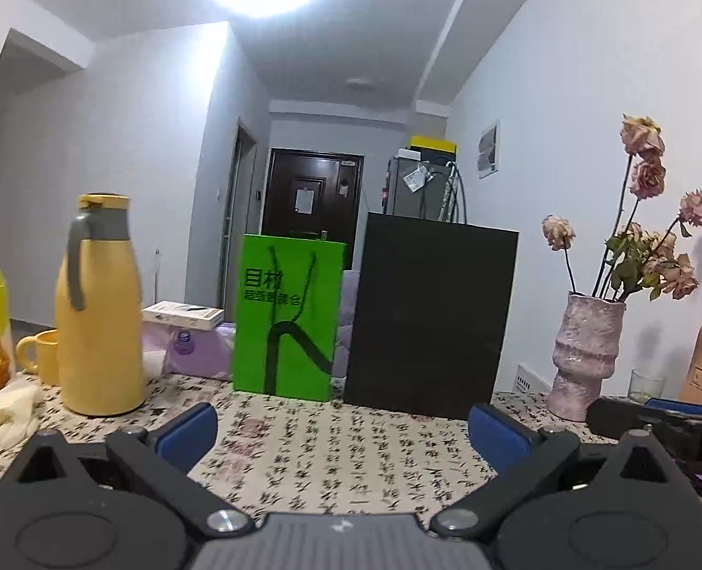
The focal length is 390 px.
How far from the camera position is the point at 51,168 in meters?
2.629

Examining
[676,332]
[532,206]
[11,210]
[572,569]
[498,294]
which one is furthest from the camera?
[11,210]

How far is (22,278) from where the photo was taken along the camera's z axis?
2.688 m

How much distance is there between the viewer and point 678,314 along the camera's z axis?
2.439ft

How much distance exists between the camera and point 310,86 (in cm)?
411.0

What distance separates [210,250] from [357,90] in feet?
8.028

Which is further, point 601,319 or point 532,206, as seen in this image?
point 532,206

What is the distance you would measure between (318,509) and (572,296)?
610 mm

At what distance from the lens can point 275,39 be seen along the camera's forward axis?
299.8 cm

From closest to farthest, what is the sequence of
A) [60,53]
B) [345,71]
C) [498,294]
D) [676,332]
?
1. [498,294]
2. [676,332]
3. [60,53]
4. [345,71]

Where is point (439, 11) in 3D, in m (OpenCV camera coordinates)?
(0.642, -1.993, 2.300)

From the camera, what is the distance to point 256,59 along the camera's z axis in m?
3.434

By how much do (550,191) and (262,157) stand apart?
383.9cm

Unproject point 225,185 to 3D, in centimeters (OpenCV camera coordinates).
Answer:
(-117.3, -94.5, 349.9)

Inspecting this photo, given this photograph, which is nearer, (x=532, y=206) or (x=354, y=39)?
(x=532, y=206)

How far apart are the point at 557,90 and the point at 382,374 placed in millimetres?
1597

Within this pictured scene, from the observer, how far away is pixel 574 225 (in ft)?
4.428

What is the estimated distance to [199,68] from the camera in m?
2.648

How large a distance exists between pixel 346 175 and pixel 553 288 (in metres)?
3.887

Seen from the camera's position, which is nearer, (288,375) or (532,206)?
(288,375)

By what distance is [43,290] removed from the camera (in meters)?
2.718

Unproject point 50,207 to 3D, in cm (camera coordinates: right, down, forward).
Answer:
(-260.9, -72.9, 266.2)

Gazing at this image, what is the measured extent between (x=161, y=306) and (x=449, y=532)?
74.3 cm
